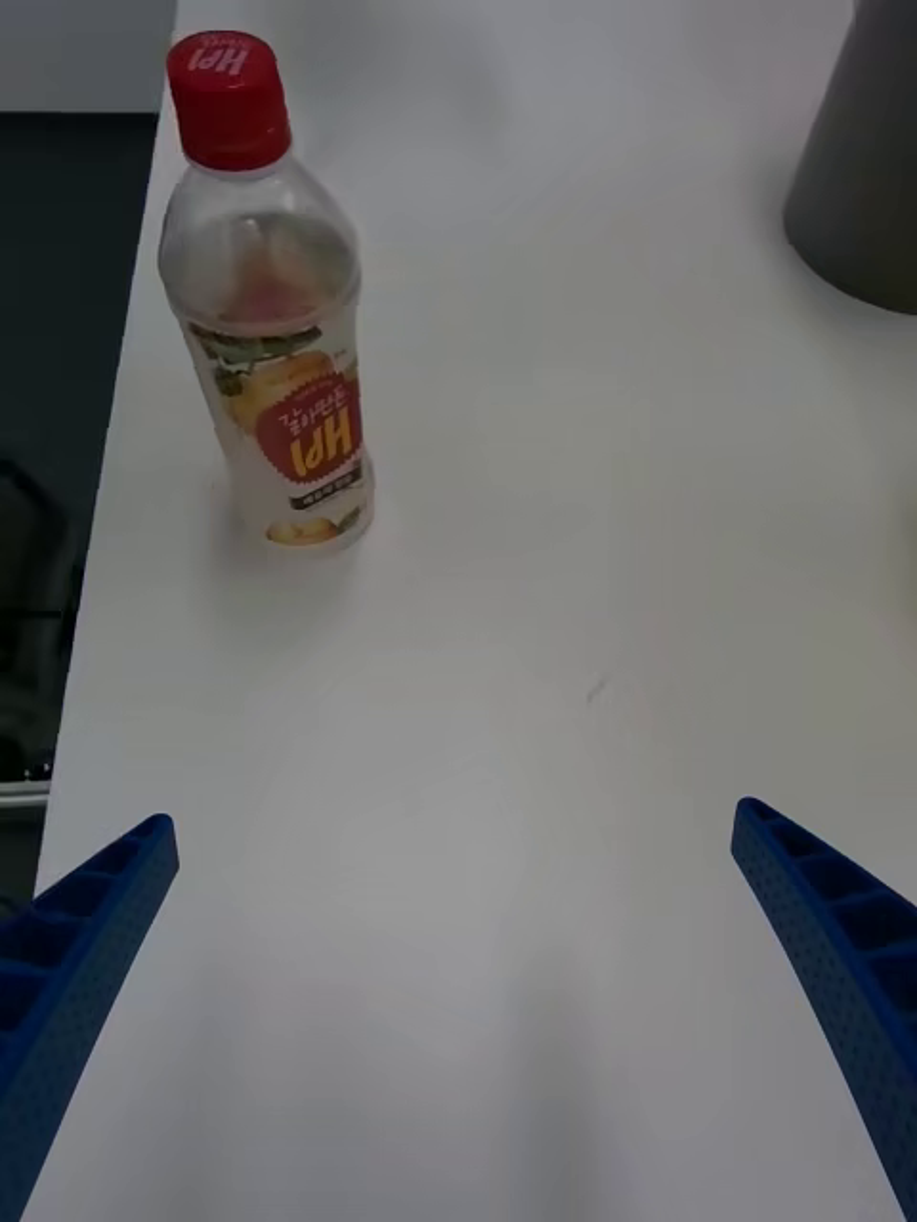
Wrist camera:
Exceeds 12 centimetres in width: the plastic bottle near [270, 316]? Yes or no? Answer: no
Sanity check: how long is the plastic bottle near [270, 316] really? Answer: 19.9 centimetres.
